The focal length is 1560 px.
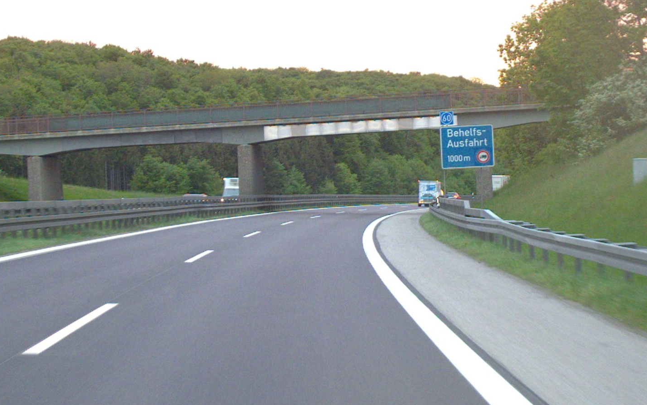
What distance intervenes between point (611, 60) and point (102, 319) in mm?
58143

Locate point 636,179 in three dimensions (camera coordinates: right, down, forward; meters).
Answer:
(9.41, -0.70, 46.95)

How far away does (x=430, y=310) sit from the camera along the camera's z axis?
1920 centimetres

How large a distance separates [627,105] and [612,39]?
3.04 m

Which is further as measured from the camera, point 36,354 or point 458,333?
point 458,333

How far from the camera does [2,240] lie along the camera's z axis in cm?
3644

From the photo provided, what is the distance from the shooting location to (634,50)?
78876 mm

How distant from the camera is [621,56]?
7747 cm

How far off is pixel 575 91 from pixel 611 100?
7823 mm

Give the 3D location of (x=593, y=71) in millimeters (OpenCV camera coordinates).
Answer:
(13358, -6444, 77475)

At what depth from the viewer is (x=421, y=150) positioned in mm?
73989

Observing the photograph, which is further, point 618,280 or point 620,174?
point 620,174

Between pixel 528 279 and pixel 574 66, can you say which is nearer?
pixel 528 279

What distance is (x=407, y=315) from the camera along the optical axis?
1876 centimetres

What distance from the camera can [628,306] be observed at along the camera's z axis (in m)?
18.5

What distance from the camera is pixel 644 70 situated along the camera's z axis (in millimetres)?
70152

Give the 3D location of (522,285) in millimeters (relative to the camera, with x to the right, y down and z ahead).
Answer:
(3085, 1273, 24259)

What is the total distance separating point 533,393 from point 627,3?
62405 mm

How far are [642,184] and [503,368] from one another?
33176 mm

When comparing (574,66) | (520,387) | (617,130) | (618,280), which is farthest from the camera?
(574,66)

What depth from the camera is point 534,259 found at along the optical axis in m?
29.8

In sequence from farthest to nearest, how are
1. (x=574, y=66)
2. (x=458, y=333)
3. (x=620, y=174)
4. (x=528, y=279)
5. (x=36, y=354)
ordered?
(x=574, y=66) > (x=620, y=174) > (x=528, y=279) > (x=458, y=333) > (x=36, y=354)

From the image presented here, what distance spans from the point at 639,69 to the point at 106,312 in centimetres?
5479
